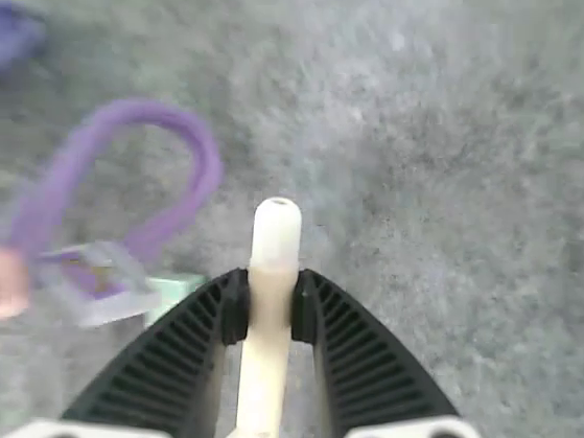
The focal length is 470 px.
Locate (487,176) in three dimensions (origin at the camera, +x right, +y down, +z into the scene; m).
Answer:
(0.070, -0.015, 0.167)

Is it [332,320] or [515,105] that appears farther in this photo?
[515,105]

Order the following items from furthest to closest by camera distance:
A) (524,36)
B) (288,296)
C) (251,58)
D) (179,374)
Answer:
(251,58) > (524,36) > (288,296) > (179,374)

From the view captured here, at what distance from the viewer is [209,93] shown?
0.615 ft

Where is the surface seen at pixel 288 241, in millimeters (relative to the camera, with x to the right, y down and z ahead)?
(-1, 6, 118)

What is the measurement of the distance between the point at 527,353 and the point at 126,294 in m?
0.137

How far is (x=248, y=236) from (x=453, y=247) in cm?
7.9

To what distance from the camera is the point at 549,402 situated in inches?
6.60

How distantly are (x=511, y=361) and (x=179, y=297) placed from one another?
12.4cm

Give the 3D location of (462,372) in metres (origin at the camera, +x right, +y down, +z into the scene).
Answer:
(0.063, 0.057, 0.174)

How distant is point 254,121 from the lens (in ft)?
0.604

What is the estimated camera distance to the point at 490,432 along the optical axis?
6.79 inches

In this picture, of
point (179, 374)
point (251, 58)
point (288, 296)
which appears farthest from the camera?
point (251, 58)

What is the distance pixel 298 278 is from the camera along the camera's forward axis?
125mm

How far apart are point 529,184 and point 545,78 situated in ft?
0.121

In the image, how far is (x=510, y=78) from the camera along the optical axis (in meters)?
0.163

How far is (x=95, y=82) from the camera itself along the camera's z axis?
0.649ft

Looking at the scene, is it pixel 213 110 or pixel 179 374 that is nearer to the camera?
pixel 179 374

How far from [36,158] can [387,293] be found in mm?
158

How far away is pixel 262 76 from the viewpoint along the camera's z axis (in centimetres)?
18.2

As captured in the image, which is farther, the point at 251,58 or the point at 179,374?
the point at 251,58

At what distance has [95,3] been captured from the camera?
7.67 inches
